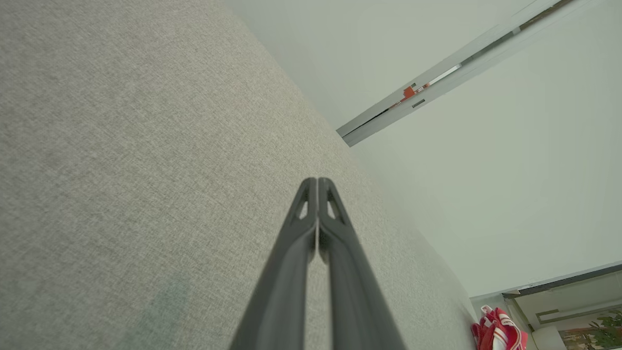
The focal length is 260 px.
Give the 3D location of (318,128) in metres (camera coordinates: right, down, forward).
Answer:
(0.011, -0.071, 0.389)

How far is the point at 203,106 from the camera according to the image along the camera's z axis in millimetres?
224

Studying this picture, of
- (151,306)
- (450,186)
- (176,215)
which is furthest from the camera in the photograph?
(450,186)

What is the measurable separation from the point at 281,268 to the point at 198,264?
123 millimetres

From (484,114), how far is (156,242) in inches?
31.15

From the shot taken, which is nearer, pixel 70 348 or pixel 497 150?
pixel 70 348

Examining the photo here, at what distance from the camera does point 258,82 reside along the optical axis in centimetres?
31.3

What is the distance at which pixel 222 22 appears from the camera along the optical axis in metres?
0.323

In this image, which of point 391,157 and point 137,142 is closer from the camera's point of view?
point 137,142

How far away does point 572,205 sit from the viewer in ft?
2.602

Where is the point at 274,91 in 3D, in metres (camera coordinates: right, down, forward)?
(-0.048, -0.108, 0.333)

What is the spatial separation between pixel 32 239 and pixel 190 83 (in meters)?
0.160

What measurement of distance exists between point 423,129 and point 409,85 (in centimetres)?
13.7

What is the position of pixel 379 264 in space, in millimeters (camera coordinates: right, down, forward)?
(87, 114, 330)

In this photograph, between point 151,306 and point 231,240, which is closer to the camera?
point 151,306

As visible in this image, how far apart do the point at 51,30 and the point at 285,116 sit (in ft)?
0.708

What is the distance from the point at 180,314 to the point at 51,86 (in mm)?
152

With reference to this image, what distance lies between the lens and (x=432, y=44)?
23.80 inches

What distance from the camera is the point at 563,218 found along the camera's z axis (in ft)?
2.715

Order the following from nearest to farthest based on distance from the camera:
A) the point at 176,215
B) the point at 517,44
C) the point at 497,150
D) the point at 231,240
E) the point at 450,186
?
the point at 176,215 → the point at 231,240 → the point at 517,44 → the point at 497,150 → the point at 450,186

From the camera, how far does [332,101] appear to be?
0.731m

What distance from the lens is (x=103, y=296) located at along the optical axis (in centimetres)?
12.3

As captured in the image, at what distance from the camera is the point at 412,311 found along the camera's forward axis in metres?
0.345
